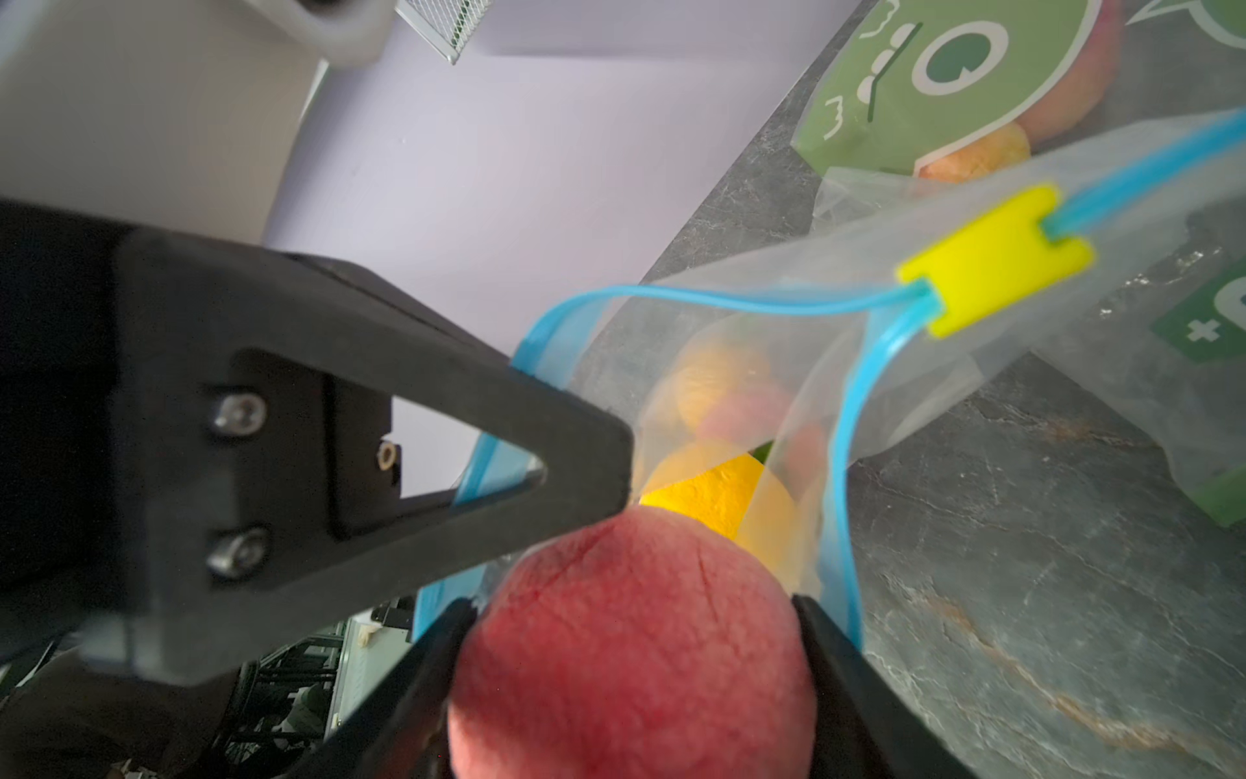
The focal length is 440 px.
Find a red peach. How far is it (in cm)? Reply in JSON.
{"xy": [633, 647], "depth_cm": 6.9}
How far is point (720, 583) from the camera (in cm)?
7.8
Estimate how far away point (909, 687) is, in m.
0.214
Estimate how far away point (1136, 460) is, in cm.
19.0
